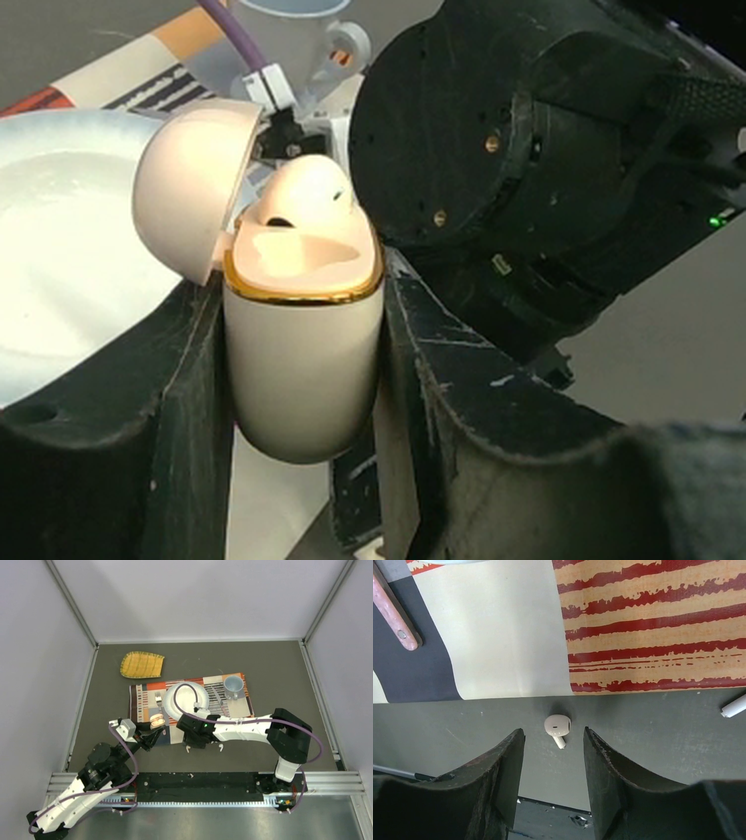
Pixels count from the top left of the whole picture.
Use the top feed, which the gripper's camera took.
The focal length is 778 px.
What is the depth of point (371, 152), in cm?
20.5
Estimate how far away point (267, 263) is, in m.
0.108
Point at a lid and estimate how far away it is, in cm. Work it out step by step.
Position in the image: (195, 190)
Endpoints: (164, 263), (211, 102)
Span in pixels = √((211 − 164)² + (263 − 102)²) = 168 px
Actual span ≈ 2.4 cm
Depth = focal length × actual span ÷ span in pixels = 778 × 2.4 ÷ 168 = 11.1 cm
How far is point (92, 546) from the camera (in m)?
0.055
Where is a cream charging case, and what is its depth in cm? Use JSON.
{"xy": [301, 356], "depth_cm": 10.2}
